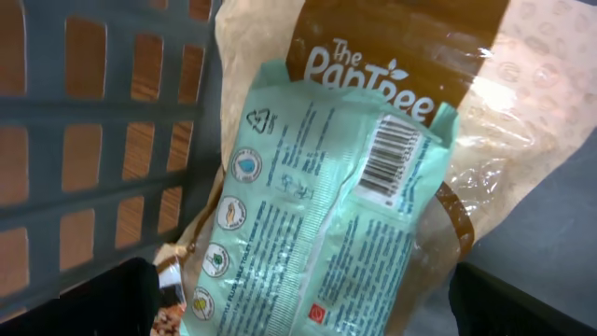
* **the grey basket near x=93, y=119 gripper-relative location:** left by 2.9 in; up by 1.6 in; forward by 1.4 in
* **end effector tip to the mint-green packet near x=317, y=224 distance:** 0.7 in
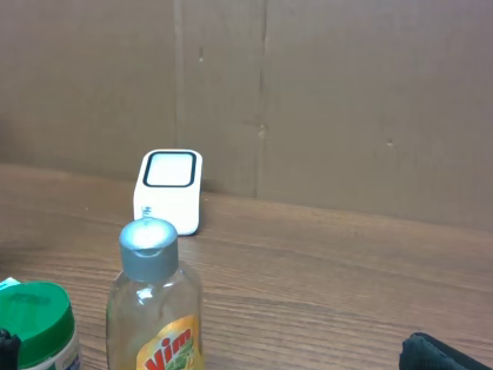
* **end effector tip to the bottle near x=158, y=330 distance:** 4.8 in
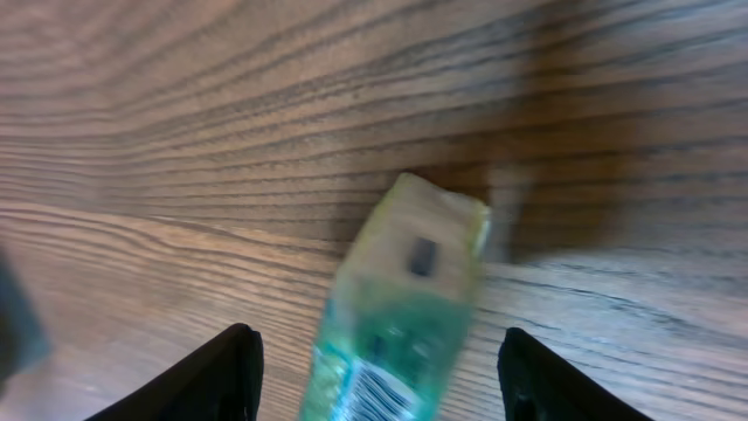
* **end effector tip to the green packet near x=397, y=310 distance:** 0.5 in
